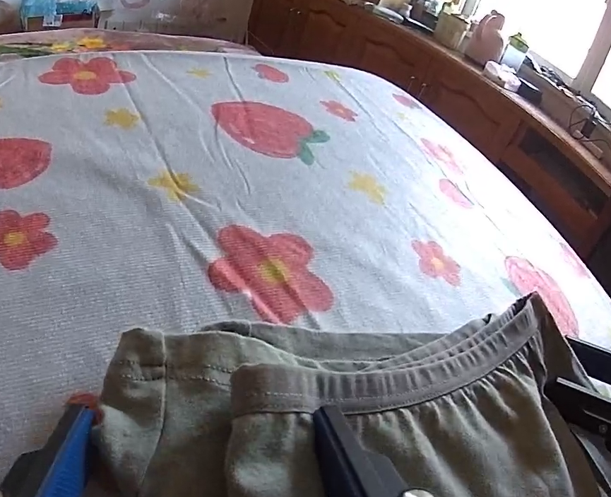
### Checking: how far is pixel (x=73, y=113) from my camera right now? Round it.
About 0.19 m.

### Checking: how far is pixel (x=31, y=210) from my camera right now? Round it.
About 0.14 m.

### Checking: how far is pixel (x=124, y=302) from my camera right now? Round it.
About 0.12 m.

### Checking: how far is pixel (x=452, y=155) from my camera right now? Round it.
About 0.33 m.

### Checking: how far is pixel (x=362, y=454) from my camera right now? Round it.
About 0.09 m.

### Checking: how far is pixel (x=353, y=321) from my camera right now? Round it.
About 0.16 m.

